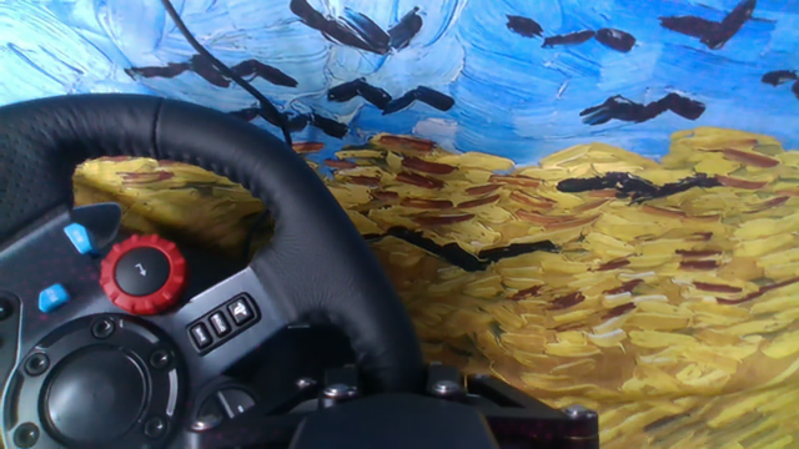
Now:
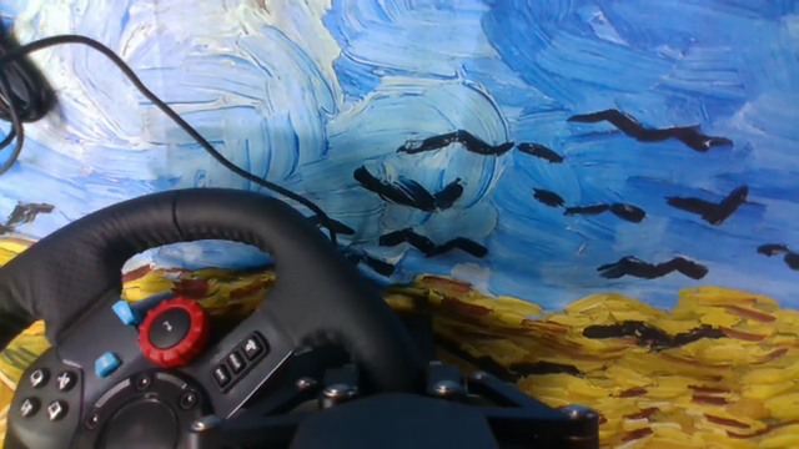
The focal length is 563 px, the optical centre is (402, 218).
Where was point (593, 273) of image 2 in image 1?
[575, 120]
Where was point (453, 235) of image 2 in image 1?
[413, 83]
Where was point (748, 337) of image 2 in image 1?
[745, 185]
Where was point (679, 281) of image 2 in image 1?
[672, 123]
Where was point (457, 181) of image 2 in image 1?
[415, 11]
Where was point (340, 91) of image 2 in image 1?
out of view
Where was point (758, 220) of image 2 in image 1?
[765, 40]
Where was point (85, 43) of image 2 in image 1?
out of view
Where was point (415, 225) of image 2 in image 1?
[367, 73]
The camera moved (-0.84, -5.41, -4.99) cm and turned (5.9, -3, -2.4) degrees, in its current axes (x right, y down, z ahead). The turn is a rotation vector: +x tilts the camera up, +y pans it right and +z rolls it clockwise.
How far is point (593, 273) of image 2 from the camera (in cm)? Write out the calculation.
Same point in image 1: (575, 120)
Lens distortion: small
Without the rotation = (575, 120) rotated by (-5.9, 3, 2.4) degrees = (608, 186)
Disparity in y = 186 − 273 = -87 px
Pixels from centre = 186 − 218 = -32 px
Depth = (focal length × move down − pixels from centre × move ahead) ÷ disparity = (563 × (-5.41) − (-32) × (-4.99)) ÷ (-87) = (-3045.83 − 159.68) ÷ (-87) = -3205.51 ÷ (-87) = 36.8 cm
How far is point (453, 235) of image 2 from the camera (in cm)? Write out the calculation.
Same point in image 1: (413, 83)
Lens distortion: small
Without the rotation = (413, 83) rotated by (-5.9, 3, 2.4) degrees = (446, 144)
Disparity in y = 144 − 235 = -91 px
Pixels from centre = 144 − 218 = -74 px
Depth = (focal length × move down − pixels from centre × move ahead) ÷ disparity = (563 × (-5.41) − (-74) × (-4.99)) ÷ (-91) = (-3045.83 − 369.26) ÷ (-91) = -3415.09 ÷ (-91) = 37.5 cm
